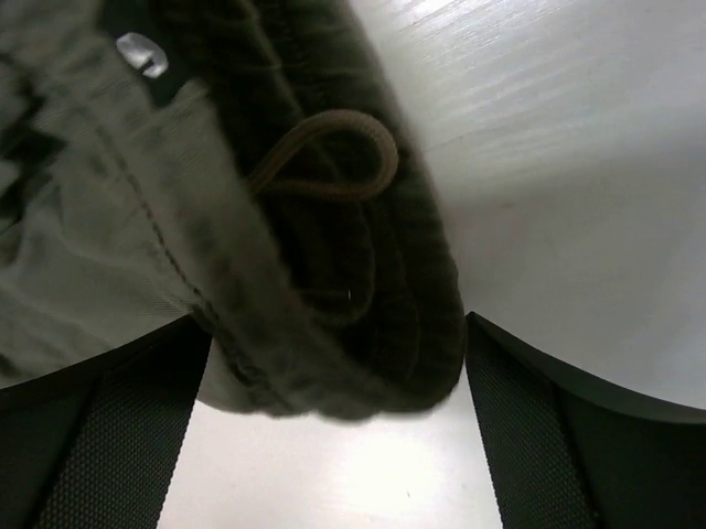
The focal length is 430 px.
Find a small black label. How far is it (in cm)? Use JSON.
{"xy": [143, 44], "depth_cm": 11.0}
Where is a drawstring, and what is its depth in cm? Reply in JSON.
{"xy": [327, 121], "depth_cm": 12.5}
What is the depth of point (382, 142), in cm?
12.6
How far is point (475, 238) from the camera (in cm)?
13.7
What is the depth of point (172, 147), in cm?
11.6
